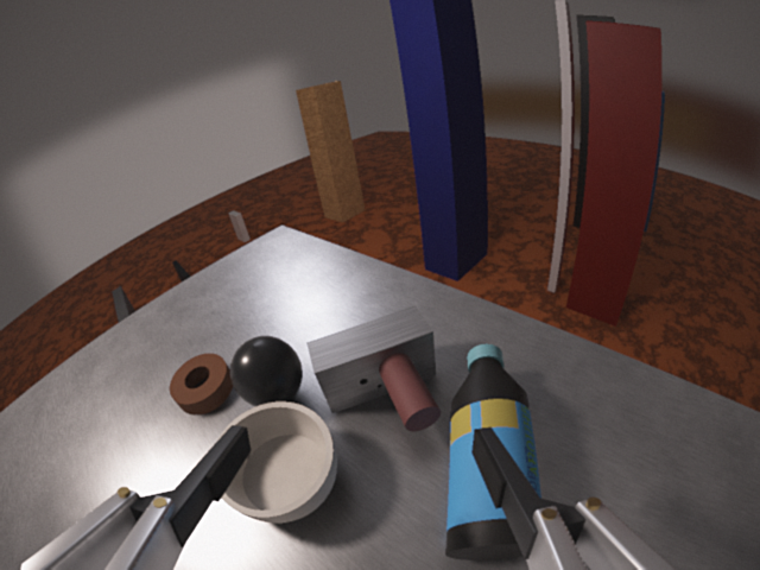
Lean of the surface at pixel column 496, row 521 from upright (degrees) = 84
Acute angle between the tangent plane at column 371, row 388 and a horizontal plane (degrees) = 89
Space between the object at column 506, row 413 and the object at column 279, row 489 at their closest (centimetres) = 7.7
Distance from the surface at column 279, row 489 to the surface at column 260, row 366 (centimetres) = 10.0
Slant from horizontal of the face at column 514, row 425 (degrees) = 24
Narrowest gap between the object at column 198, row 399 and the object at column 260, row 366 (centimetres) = 2.5
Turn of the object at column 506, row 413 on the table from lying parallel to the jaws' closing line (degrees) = 82
